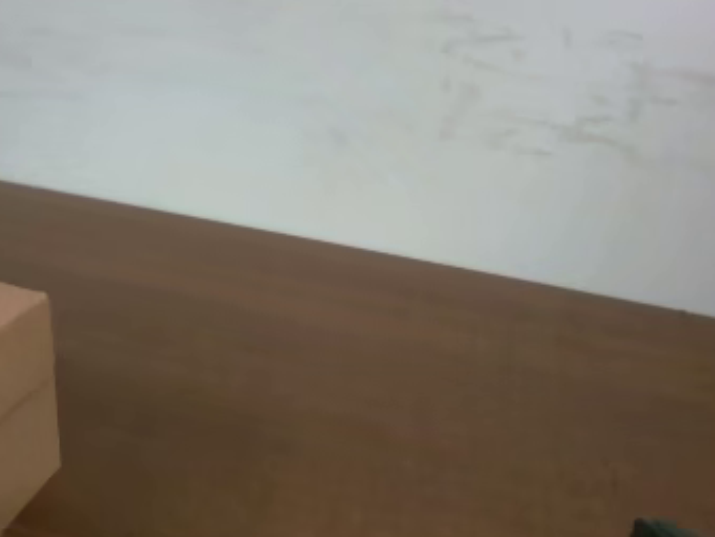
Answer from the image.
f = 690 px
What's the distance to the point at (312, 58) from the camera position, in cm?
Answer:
approximately 57.5 centimetres
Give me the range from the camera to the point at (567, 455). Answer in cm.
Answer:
approximately 40.9 centimetres
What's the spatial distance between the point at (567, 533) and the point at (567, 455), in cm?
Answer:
approximately 6.6 centimetres
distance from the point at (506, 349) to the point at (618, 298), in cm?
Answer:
approximately 17.2 centimetres
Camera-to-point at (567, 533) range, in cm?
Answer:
approximately 35.0 centimetres
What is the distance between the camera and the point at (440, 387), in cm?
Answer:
approximately 45.0 centimetres
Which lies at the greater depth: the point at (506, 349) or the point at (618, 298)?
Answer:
the point at (618, 298)
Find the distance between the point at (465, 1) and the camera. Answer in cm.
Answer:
approximately 54.5 centimetres
